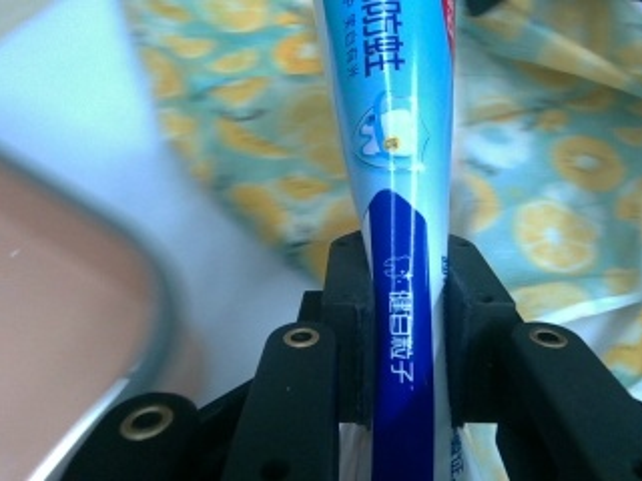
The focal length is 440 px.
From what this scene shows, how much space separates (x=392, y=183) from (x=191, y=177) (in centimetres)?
19.6

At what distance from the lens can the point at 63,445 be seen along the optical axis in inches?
7.72

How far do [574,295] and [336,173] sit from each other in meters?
0.150

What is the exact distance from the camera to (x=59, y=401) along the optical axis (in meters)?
0.205

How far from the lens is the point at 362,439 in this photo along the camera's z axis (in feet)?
0.268

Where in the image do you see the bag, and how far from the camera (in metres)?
(576, 201), 0.252 metres

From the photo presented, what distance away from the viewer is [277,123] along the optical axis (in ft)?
0.893

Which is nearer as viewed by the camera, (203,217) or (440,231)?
(440,231)

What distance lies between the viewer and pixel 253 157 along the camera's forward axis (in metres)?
0.258

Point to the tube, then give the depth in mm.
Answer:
(390, 121), 86 mm

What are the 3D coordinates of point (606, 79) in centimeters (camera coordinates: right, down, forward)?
(20.1, -11.4, 28.8)

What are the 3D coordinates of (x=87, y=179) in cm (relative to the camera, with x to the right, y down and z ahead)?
(-13.3, -3.5, 26.1)

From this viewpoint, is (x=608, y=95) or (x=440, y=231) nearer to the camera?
(x=440, y=231)

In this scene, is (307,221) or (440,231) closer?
(440,231)

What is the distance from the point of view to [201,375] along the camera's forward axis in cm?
21.0

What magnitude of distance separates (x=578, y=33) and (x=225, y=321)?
0.997 feet

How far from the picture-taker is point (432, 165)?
0.284 ft

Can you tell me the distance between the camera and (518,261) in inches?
9.24

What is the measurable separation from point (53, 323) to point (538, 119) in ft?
1.007
